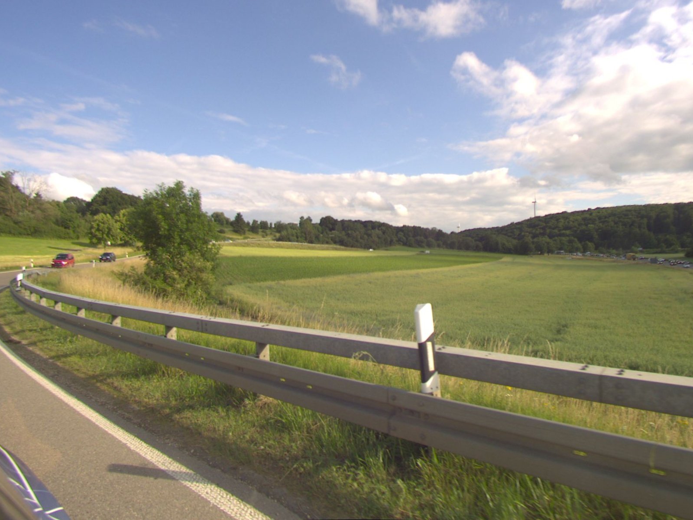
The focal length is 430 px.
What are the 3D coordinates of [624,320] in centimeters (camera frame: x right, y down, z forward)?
(2695, 566, 4095)

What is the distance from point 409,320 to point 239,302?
58.3 ft

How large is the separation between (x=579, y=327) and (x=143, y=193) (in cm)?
3506

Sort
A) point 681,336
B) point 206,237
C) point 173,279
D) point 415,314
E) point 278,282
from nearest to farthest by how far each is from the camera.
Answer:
point 173,279
point 206,237
point 681,336
point 415,314
point 278,282

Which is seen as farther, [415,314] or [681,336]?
[415,314]

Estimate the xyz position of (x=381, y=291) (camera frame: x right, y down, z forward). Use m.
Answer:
(5.11, 4.56, 63.02)

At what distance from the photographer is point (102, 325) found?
11302mm

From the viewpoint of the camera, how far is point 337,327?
3537 cm

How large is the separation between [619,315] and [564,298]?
18764mm

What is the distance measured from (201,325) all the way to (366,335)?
20007 mm

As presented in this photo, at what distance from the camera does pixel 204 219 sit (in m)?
26.6

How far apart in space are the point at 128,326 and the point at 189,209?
15896mm

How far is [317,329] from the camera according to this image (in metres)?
32.7

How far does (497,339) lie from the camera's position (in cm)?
3082

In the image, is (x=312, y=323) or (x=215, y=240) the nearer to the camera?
(x=215, y=240)

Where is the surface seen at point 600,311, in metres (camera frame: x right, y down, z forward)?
(28.67, 5.66, 47.88)

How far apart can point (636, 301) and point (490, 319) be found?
30.5 meters

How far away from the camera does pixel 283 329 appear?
34839mm

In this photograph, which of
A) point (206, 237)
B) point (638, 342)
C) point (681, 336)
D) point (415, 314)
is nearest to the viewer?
point (206, 237)

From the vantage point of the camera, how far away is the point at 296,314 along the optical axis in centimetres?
4115

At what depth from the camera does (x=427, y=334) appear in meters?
33.5

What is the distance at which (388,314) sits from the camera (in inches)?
1703
